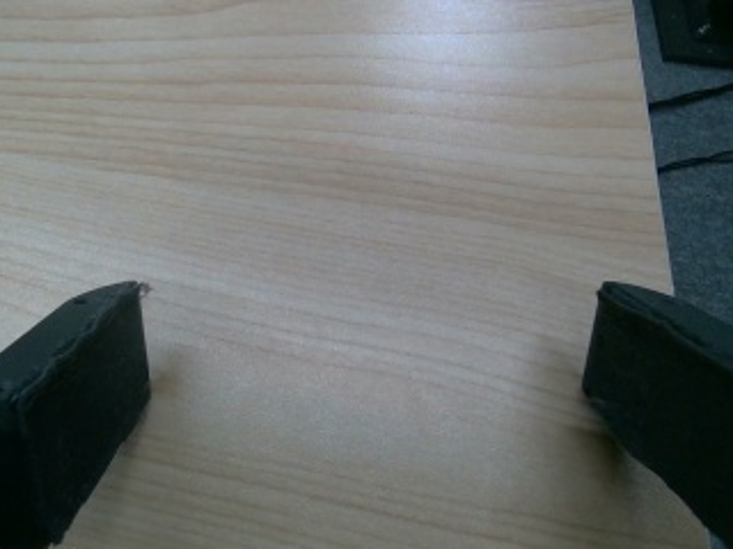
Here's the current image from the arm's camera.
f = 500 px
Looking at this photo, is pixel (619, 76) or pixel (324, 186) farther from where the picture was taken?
pixel (619, 76)

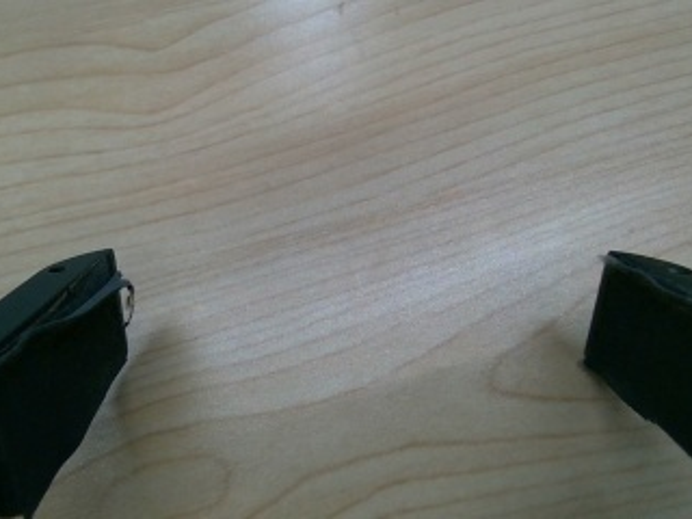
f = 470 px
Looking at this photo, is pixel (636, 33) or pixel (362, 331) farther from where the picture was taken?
pixel (636, 33)

